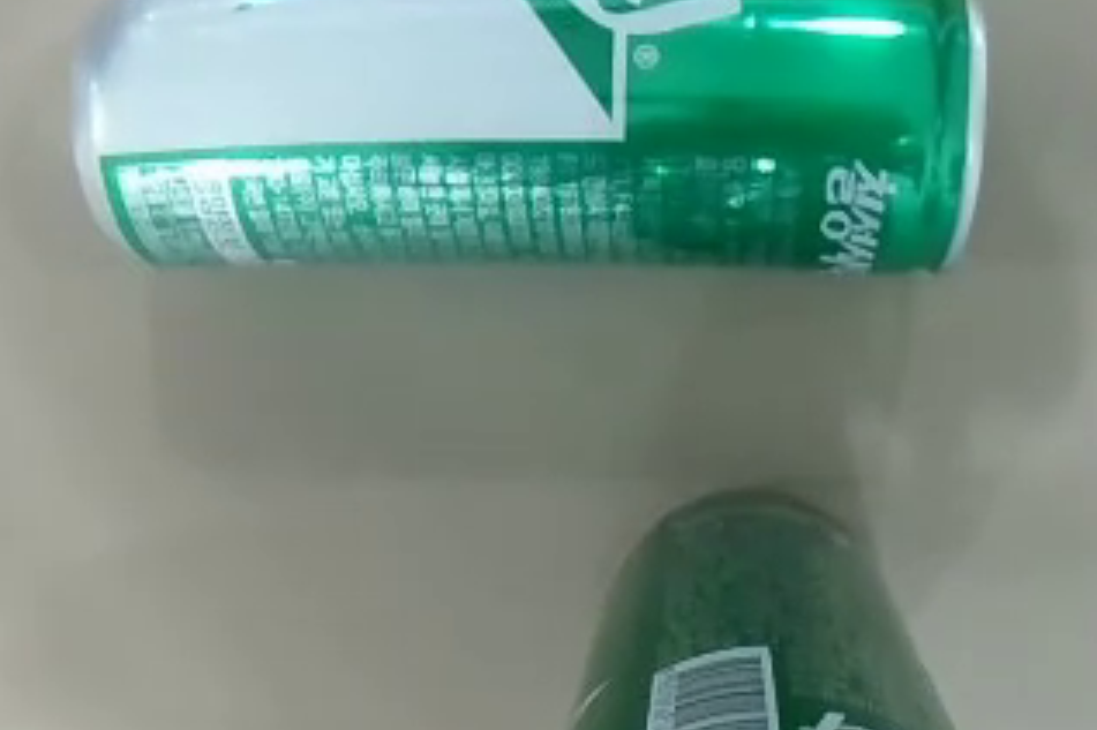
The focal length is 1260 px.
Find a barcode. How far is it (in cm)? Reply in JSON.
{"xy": [714, 707], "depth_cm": 12.3}
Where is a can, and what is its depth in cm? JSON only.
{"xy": [461, 98], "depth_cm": 16.7}
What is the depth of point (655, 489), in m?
0.22
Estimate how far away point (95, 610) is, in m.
0.23
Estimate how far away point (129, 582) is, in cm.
22.9
